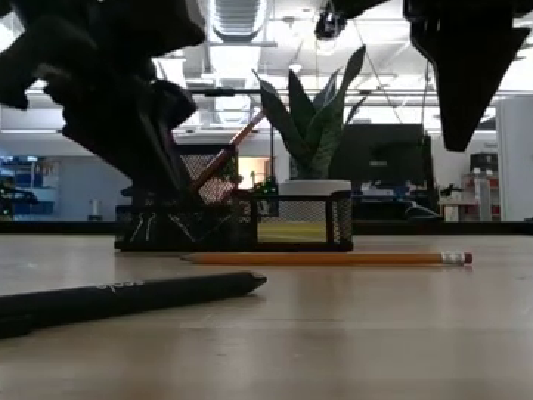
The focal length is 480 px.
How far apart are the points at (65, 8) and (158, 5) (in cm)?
7.4
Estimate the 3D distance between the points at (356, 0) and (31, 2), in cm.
21.3
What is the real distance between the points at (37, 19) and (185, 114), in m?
0.181
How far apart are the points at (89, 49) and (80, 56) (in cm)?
0.7
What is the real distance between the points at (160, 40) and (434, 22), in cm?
17.9
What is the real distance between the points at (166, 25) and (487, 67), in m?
0.194
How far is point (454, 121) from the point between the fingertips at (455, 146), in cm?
1.9
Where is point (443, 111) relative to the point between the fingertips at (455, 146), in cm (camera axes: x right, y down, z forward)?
-1.2, -2.1, -1.1
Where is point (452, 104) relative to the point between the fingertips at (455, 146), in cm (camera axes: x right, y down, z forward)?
-0.9, -2.5, -1.5
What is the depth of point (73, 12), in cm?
24.2
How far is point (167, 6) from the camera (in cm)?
30.0
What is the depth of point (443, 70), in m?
0.278
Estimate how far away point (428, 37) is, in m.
0.262
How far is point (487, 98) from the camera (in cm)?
27.6
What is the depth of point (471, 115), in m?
0.283
